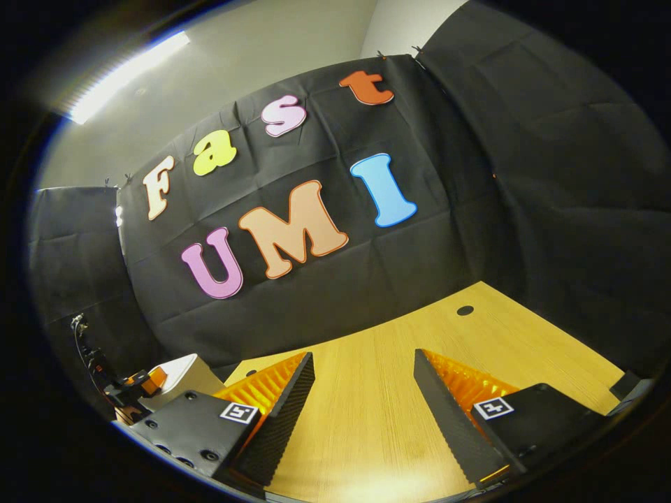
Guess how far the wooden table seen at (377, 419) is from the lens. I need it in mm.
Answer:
roughly 394 mm
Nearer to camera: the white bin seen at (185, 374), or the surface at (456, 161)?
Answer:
the white bin seen at (185, 374)
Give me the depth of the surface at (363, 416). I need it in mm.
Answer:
roughly 423 mm
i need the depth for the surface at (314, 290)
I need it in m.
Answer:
roughly 0.998 m
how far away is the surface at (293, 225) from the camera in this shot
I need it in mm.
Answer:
roughly 999 mm
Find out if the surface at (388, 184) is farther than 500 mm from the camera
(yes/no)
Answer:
yes
